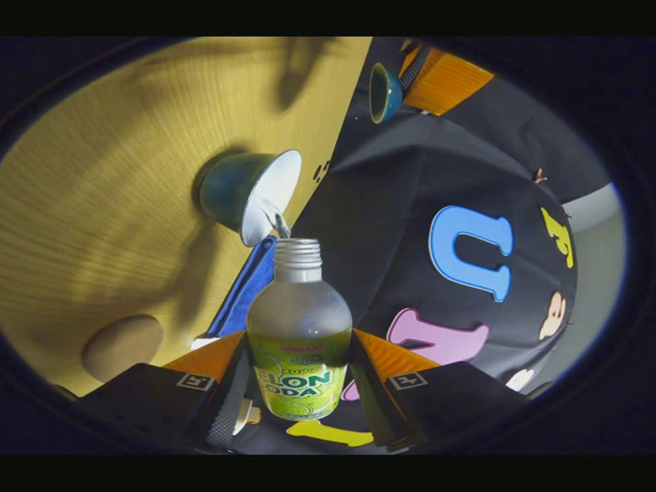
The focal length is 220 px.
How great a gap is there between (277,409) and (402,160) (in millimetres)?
569

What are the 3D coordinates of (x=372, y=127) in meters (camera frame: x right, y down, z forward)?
(0.122, -0.339, 0.467)

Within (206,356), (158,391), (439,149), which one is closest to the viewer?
(158,391)

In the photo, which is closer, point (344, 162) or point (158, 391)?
point (158, 391)

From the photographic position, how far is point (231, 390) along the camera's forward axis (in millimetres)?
66

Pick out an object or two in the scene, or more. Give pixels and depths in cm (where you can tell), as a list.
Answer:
- bottle (298, 328): 9.9 cm
- teacup (251, 195)

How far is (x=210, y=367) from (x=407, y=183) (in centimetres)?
54.5

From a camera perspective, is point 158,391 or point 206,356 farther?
point 206,356

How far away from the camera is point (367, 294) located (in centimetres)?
47.7

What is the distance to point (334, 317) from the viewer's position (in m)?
0.11

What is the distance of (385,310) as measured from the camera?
0.46 meters

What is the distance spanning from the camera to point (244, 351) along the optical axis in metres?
0.10

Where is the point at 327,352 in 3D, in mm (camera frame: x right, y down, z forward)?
(1, 64, 103)

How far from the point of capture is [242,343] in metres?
0.11

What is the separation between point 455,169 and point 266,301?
0.55 m

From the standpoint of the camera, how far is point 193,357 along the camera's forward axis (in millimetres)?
83

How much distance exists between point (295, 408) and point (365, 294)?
38.9 cm

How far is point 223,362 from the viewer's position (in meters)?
0.08
